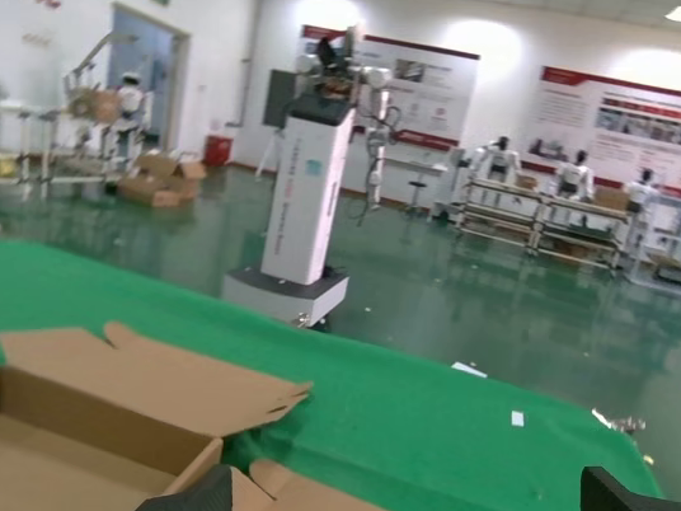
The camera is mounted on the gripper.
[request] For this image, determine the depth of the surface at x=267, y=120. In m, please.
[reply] Seen from the camera, the surface at x=267, y=120 lies at a depth of 6.906m.
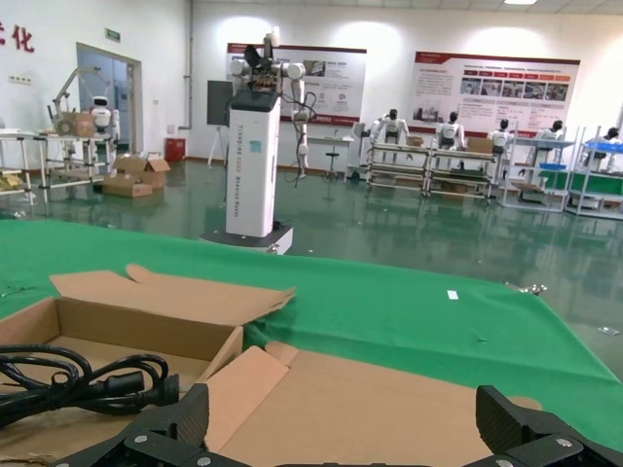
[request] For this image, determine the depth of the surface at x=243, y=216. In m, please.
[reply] Seen from the camera, the surface at x=243, y=216 lies at a depth of 2.628m.
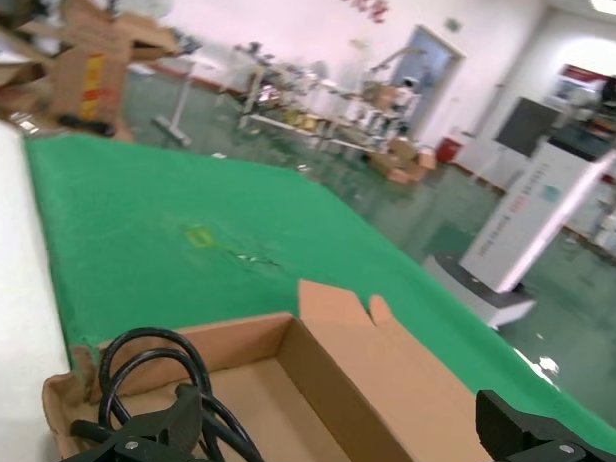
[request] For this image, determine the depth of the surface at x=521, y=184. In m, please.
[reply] Seen from the camera, the surface at x=521, y=184 lies at a depth of 2.124m.
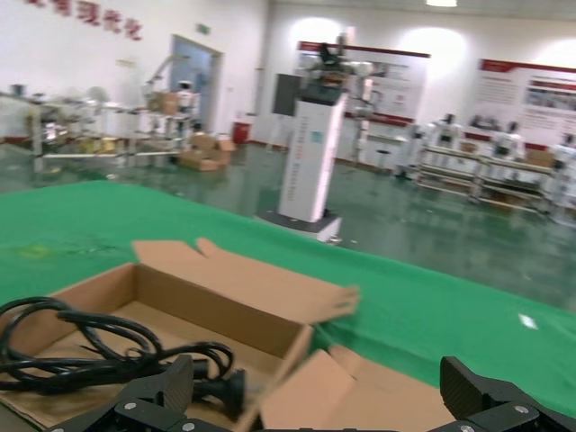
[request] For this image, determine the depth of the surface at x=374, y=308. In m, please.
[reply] Seen from the camera, the surface at x=374, y=308 lies at a depth of 0.547m.
